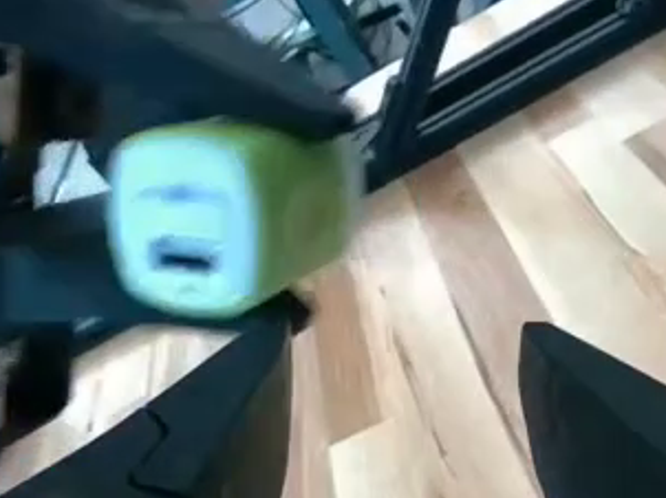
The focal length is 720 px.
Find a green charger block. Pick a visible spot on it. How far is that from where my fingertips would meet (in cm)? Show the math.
Where the fingertips would meet: pixel (421, 359), depth: about 11.0 cm
Green charger block: pixel (234, 197), depth: about 11.0 cm
Forward = object depth - fingertip depth = 11.0 - 11.0 = 0.0 cm
Right of the fingertips: about -2.8 cm
Down from the fingertips: about -2.5 cm
Total distance = sqrt(forward^2 + right^2 + down^2) = sqrt(0.0^2 + (-2.8)^2 + (-2.5)^2) = 3.8 cm
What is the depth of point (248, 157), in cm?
10.9
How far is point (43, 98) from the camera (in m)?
0.15
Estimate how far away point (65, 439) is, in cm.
51.0
